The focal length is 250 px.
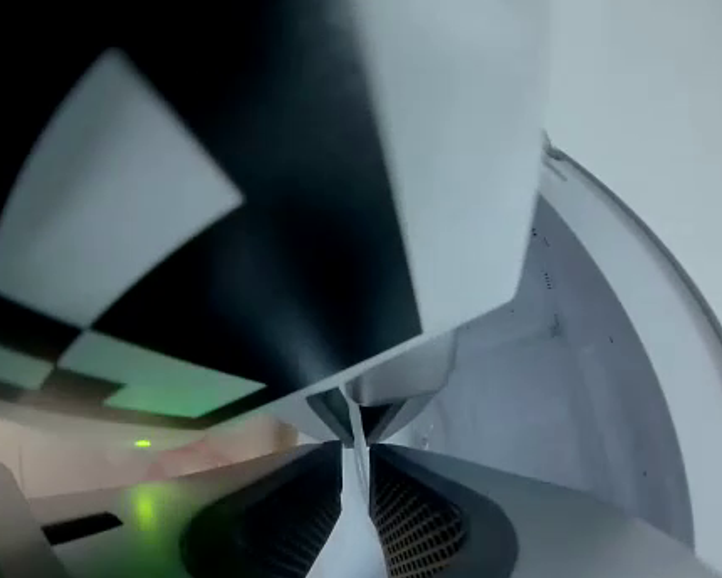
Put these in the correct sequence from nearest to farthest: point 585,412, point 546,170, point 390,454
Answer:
point 390,454 < point 546,170 < point 585,412

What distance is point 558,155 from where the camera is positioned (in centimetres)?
14.1

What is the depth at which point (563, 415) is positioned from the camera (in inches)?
9.47

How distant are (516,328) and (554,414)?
12.4cm

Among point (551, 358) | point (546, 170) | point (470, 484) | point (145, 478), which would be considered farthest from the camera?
point (551, 358)

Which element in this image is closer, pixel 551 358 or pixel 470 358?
pixel 551 358

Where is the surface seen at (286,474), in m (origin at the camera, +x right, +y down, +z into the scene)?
(-0.020, 0.049, 0.055)

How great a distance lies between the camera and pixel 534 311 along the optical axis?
282 millimetres

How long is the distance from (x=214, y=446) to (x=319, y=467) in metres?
0.12

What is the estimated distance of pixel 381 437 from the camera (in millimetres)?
142

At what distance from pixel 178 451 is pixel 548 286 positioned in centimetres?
35.1

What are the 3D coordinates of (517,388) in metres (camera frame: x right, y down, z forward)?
(0.221, 0.135, 0.304)

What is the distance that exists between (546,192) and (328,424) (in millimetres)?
192

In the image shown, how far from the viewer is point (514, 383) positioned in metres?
0.31

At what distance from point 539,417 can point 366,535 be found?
0.857 ft

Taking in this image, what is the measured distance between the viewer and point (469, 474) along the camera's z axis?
52 mm

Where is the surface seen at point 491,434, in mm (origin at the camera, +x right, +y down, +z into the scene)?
(181, 196, 291)

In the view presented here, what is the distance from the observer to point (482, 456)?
0.28m

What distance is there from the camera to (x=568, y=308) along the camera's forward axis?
219 millimetres

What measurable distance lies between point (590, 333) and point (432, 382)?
0.20m

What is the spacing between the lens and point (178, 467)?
111 mm

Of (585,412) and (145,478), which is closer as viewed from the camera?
(145,478)

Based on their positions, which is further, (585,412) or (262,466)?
(585,412)
